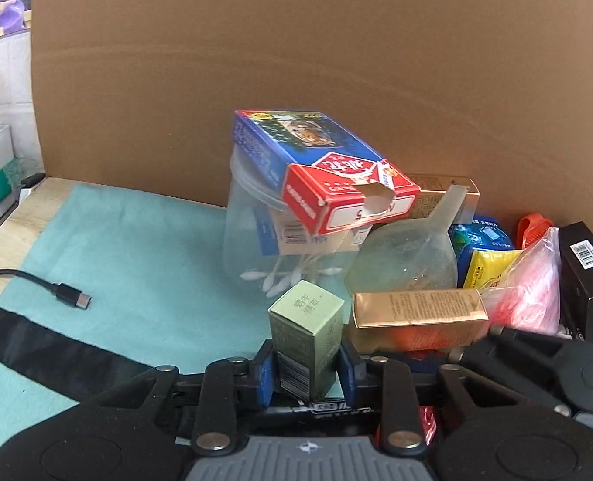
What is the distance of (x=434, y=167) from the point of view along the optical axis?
0.767 ft

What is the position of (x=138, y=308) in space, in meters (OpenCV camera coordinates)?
(-0.093, 0.038, 0.171)

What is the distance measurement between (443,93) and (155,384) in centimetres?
23.4

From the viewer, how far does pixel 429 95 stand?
197mm

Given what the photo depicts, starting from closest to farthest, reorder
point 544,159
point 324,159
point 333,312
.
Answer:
1. point 333,312
2. point 324,159
3. point 544,159

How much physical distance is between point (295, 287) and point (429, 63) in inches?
6.93

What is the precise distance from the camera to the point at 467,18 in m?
0.156

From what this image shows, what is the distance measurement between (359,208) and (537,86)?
0.640ft

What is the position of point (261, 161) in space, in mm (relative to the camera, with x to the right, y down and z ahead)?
(-17, -38, 151)

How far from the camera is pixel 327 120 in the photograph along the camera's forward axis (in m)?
0.187

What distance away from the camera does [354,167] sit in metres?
0.150

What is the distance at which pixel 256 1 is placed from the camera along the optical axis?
164 mm

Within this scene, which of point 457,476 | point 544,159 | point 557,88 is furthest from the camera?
point 544,159

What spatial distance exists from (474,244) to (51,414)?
29.4 centimetres

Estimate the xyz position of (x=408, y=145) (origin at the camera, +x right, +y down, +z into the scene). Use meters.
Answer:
(0.082, -0.072, 0.223)

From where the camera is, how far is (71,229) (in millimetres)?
200

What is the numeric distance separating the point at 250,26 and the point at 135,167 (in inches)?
5.66

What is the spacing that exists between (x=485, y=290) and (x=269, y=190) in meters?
0.145

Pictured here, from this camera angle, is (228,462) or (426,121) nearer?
(228,462)

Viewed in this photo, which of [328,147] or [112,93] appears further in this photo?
[112,93]

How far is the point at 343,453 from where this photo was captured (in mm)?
53

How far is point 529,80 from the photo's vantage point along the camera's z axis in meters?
0.175

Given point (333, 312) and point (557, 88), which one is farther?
point (557, 88)
